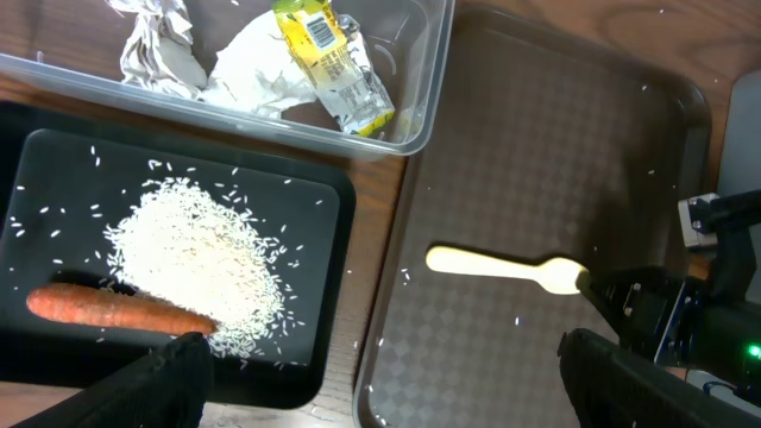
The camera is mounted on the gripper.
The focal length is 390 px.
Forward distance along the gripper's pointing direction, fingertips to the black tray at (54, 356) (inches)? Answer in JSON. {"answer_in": 5.7}
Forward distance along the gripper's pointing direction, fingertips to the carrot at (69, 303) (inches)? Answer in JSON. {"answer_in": 6.0}
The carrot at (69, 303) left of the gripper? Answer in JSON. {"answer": true}
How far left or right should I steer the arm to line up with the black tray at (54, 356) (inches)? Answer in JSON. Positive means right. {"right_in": -10.0}
